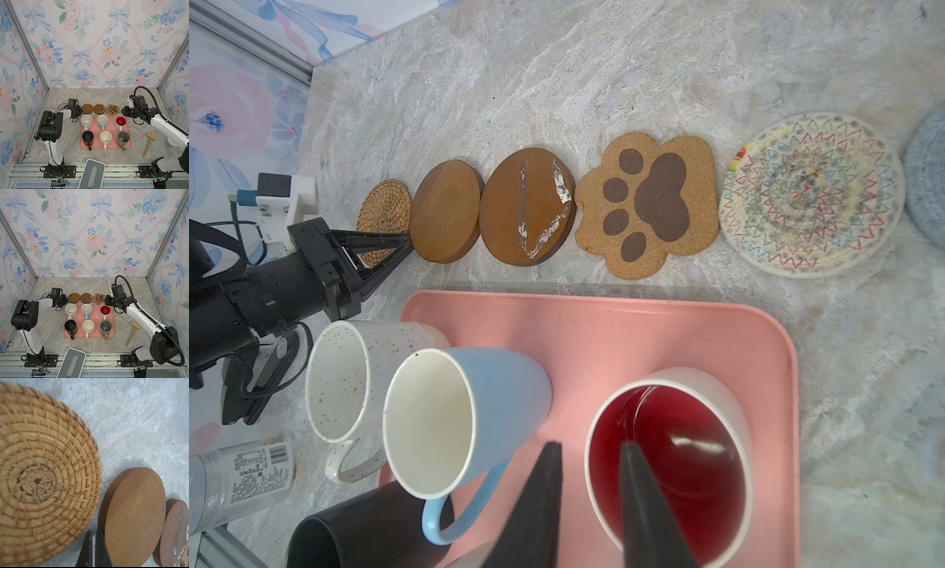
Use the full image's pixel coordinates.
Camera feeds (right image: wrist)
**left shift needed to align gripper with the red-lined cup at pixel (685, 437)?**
No.

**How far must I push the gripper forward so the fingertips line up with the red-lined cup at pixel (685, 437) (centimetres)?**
9.8

